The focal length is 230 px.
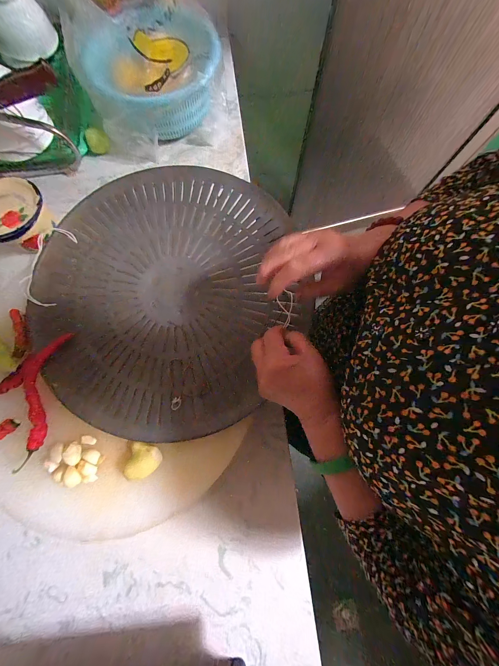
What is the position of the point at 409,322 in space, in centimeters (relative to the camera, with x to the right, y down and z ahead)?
(12.9, -0.9, 18.4)

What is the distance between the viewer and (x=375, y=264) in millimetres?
239

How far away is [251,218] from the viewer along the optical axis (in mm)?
392

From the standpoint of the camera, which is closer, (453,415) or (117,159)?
(453,415)

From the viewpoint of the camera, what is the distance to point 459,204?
0.652 ft

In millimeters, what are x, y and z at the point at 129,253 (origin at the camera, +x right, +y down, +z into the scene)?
(-208, -138, 396)

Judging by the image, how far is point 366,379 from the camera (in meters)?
0.198

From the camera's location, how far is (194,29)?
47.7cm

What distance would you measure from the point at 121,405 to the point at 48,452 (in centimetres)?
11.7

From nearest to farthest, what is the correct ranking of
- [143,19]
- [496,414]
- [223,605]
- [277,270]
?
1. [496,414]
2. [277,270]
3. [223,605]
4. [143,19]

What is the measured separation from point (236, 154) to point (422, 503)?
0.663m

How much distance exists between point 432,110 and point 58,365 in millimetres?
1261

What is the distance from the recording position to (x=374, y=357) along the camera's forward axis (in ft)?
0.643

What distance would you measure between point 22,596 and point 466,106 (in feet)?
5.255

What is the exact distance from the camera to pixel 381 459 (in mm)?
182

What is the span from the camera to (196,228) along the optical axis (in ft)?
1.313

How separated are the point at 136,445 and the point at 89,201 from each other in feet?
1.365

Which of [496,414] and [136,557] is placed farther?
[136,557]

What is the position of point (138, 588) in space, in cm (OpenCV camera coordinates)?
(-16.5, 37.9, 34.0)

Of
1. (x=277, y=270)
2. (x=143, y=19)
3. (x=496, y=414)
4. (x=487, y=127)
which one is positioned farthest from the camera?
(x=487, y=127)

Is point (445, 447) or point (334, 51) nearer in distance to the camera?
point (445, 447)

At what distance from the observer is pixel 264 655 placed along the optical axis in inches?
12.62

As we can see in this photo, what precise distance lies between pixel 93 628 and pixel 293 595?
294mm
